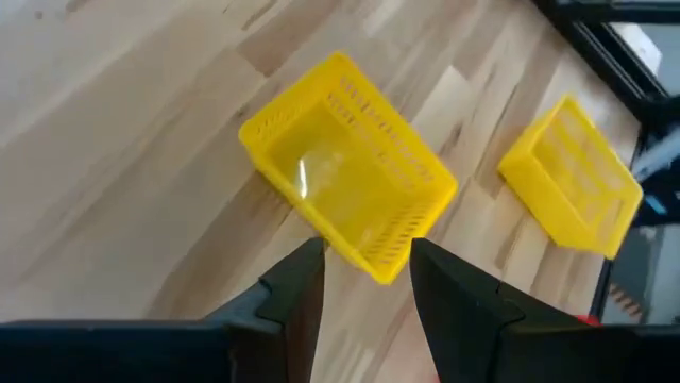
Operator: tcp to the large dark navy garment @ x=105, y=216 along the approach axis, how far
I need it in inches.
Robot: This photo doesn't show any large dark navy garment.
